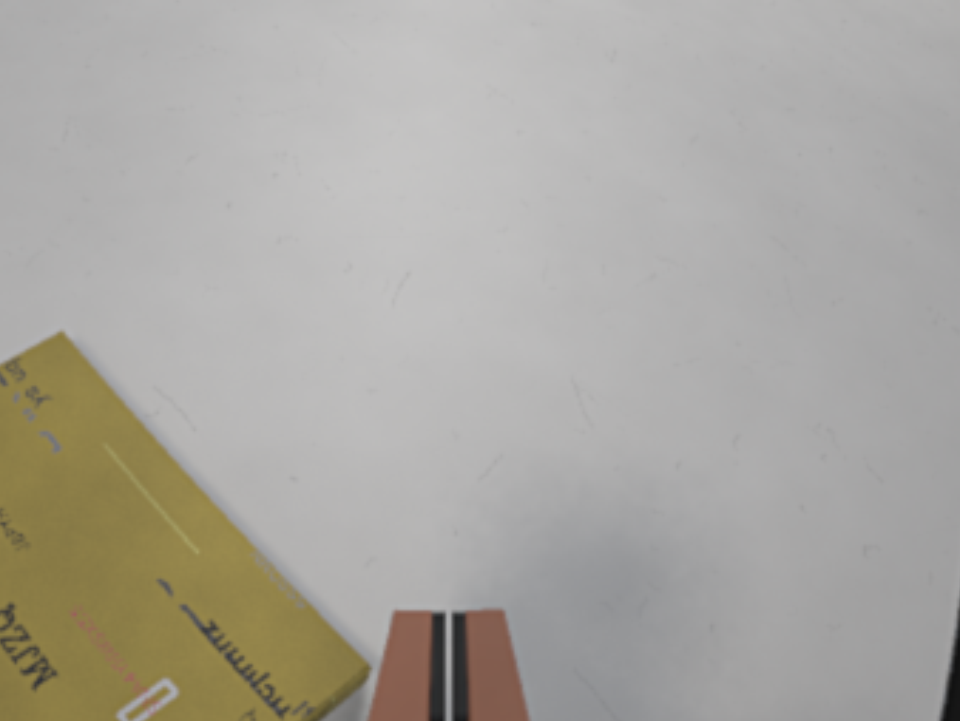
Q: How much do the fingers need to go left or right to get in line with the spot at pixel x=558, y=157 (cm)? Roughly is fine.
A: Looks like 4 centimetres right.
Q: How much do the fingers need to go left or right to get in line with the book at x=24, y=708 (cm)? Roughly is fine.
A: Looks like 9 centimetres left.
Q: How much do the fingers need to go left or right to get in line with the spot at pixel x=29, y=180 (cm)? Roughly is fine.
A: Looks like 15 centimetres left.
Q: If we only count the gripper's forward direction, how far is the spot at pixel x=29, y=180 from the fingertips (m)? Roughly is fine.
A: Approx. 0.18 metres.
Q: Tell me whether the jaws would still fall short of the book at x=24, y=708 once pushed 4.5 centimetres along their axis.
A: No
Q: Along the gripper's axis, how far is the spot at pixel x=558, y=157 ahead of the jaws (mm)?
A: About 246 millimetres.
